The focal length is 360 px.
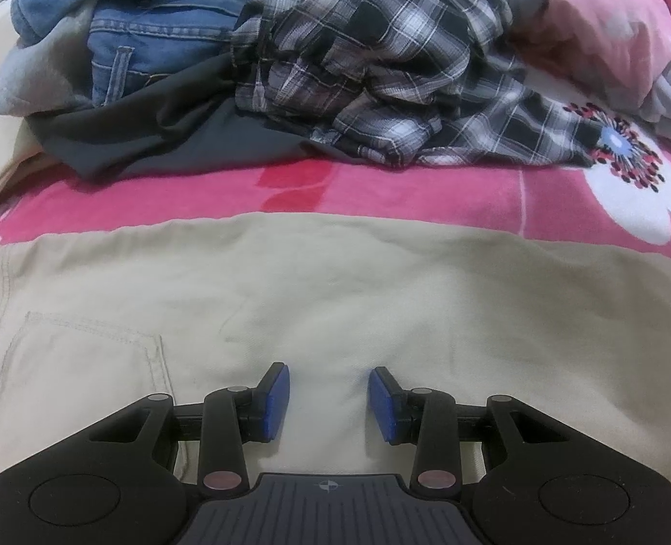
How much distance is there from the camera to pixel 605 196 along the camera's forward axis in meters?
0.22

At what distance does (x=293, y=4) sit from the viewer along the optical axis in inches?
7.62

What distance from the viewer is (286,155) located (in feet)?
0.78

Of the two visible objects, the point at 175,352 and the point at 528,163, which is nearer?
the point at 175,352

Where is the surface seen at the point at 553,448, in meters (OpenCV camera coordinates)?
(0.047, 0.037, 0.061)

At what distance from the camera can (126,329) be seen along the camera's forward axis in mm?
146

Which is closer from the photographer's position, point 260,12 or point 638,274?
point 638,274

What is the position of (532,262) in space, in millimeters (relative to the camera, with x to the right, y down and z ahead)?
(103, -6, 170)

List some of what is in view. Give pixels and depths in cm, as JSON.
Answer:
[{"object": "shirt", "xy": [377, 69], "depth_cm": 21.3}, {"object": "jeans", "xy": [158, 35], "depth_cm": 19.6}, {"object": "trousers", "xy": [329, 301], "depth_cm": 16.2}]

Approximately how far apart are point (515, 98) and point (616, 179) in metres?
0.11

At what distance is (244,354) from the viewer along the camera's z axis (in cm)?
14.6

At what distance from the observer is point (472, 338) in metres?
0.15

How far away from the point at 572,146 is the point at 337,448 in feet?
0.95

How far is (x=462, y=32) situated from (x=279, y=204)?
18.7 cm

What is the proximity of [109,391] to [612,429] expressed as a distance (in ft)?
0.75

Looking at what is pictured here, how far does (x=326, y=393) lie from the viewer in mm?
142

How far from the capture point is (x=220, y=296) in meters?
0.16

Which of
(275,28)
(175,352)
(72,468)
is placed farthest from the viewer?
(275,28)
